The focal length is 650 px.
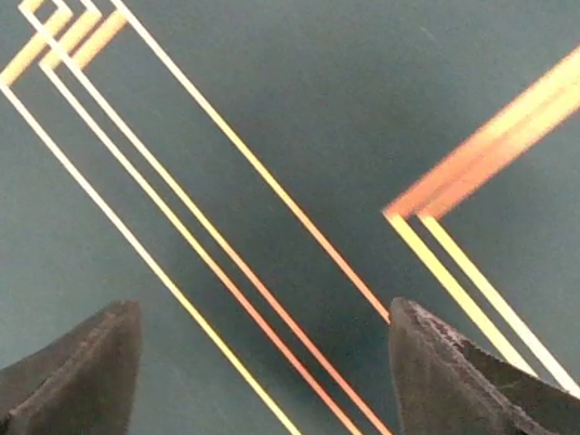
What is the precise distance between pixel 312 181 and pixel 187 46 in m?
0.046

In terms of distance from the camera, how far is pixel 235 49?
0.529 ft

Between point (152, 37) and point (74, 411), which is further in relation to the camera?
point (152, 37)

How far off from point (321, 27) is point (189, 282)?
0.074m

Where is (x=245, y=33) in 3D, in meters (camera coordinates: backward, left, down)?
(-0.160, 0.011, -0.045)

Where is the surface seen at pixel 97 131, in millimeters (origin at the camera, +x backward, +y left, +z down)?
(-171, 52, -23)

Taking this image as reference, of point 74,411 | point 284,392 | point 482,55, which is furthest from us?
point 284,392

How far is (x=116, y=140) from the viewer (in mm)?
170

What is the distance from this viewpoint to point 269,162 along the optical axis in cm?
16.3

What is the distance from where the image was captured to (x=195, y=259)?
170mm

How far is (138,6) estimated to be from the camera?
0.164 metres

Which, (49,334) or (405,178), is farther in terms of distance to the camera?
(49,334)

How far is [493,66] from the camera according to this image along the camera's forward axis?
0.495 feet

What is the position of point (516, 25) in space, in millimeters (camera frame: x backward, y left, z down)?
(-149, -51, -43)

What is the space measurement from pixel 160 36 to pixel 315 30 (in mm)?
40

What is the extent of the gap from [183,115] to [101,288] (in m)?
0.053

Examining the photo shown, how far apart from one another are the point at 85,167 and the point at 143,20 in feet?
0.137

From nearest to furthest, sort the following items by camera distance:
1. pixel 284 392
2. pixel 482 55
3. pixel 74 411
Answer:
pixel 74 411 < pixel 482 55 < pixel 284 392

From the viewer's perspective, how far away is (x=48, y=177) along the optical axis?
175mm

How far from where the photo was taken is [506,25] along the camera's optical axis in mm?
149

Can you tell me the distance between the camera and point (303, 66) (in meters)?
0.159

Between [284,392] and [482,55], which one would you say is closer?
[482,55]
